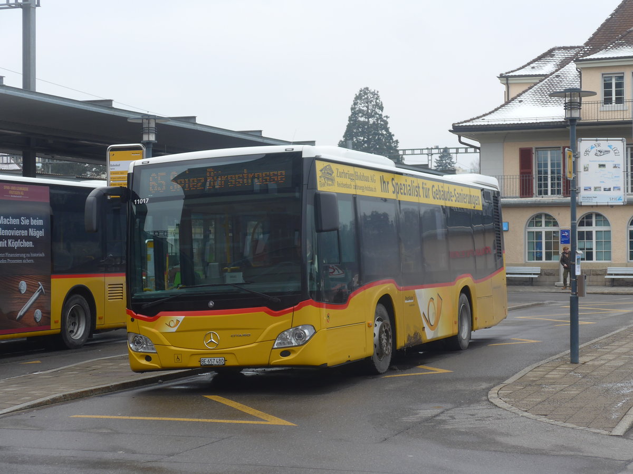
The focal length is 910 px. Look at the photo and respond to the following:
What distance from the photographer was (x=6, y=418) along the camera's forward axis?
954cm

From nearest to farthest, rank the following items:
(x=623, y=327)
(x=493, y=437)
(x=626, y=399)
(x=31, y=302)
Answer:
(x=493, y=437) → (x=626, y=399) → (x=31, y=302) → (x=623, y=327)

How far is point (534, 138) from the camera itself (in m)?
45.3

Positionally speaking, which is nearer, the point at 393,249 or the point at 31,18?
the point at 393,249

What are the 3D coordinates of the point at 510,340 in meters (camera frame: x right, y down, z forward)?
(3.72, 1.99, 17.55)

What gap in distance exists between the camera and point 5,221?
51.8ft

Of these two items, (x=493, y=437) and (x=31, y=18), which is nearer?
(x=493, y=437)

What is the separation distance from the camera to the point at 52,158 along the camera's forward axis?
108ft

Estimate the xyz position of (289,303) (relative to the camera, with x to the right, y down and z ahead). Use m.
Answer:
(-0.30, 0.76, 10.38)

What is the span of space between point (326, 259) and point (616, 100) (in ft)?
120

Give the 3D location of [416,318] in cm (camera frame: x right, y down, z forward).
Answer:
(150, 122, 1360)

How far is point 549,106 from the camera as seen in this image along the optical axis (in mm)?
45812

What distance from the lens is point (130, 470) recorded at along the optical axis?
6.86 meters

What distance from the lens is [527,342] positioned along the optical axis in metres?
17.0

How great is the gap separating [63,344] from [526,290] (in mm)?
26792

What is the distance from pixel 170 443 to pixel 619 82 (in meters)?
40.5

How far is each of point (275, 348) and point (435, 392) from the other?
2.02m

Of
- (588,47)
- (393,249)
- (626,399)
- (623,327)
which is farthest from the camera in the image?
(588,47)

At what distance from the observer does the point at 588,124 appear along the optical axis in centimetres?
4366

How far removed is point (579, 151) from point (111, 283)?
1086 inches

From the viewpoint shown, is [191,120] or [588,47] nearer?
[191,120]

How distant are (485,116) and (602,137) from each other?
5.91 m

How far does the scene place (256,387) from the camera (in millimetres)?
11711
